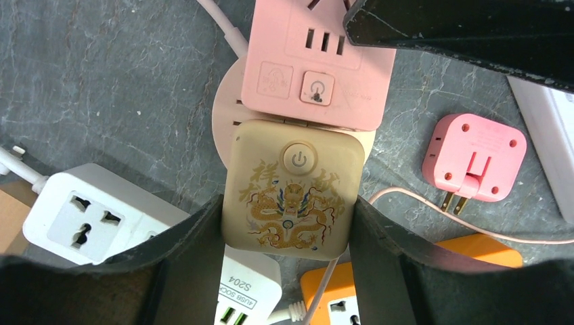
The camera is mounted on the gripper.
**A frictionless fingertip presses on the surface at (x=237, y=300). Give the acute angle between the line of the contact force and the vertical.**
Roughly 1°.

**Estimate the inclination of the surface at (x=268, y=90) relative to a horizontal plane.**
Roughly 4°.

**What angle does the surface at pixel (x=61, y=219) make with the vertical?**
Roughly 89°.

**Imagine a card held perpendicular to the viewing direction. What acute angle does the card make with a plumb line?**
Roughly 80°.

